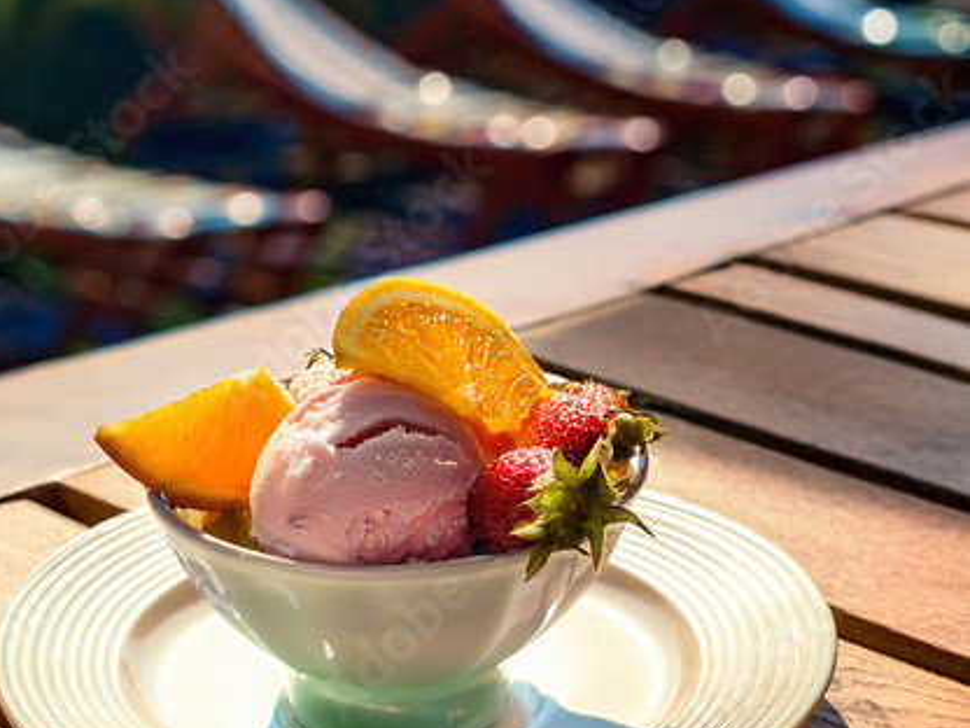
i need the depth for the strawberry near (551,500)
(Unit: millimeters)
517mm.
what depth is the dessert cup at
(Unit: millimeters)
531mm.
What's the z-distance of the orange slice near (441,353) from the camera? (Unit: millimeters)
576mm.
